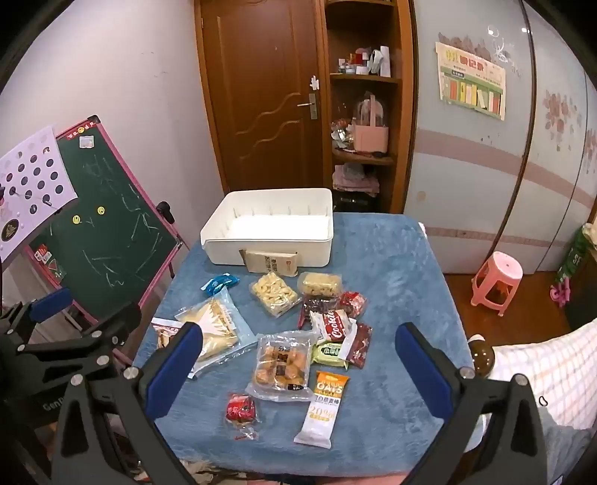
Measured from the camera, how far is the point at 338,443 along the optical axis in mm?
249

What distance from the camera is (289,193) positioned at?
65.8cm

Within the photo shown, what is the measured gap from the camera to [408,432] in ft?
0.791

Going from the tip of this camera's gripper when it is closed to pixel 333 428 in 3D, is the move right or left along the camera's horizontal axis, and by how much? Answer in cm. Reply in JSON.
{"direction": "right", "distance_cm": 5.0}

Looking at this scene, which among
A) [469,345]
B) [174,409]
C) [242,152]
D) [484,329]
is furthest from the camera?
[242,152]

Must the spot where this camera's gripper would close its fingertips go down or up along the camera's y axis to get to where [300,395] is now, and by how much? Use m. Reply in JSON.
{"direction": "down", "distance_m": 0.166}

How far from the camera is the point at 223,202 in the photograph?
0.634 meters

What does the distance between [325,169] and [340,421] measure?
163.7 centimetres

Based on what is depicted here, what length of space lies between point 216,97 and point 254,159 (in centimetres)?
60.5

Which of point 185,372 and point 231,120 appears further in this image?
point 231,120

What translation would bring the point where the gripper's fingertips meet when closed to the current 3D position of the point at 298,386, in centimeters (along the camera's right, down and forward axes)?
(-0.2, 15.1, 16.4)

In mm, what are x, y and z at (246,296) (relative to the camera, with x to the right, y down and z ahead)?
(-114, 84, 479)

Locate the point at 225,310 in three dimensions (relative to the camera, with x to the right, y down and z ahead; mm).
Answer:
(-145, 105, 423)

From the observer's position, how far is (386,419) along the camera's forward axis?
26.7cm

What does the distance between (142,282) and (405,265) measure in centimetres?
83.7

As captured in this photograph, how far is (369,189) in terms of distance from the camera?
4.240ft

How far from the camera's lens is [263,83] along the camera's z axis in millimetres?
1241

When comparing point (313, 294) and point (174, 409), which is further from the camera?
point (313, 294)

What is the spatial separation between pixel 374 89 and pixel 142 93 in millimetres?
1269

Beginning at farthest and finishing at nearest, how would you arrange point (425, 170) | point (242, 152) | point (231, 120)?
point (242, 152) > point (231, 120) > point (425, 170)

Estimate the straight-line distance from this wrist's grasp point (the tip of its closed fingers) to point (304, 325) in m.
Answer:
0.302

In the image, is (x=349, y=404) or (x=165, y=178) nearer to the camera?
(x=349, y=404)

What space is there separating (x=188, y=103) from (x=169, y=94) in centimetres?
22.0

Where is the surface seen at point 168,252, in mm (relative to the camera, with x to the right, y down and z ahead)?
(-528, -18, 813)

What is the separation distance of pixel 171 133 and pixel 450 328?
1560 millimetres

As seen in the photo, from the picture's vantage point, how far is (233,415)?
27.1 centimetres

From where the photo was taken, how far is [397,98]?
75.3 cm
